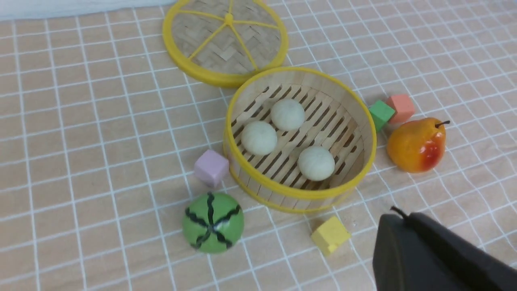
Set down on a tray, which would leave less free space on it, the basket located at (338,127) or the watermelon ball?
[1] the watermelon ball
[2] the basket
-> 2
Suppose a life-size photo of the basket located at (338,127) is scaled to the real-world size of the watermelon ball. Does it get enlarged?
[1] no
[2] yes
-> 1
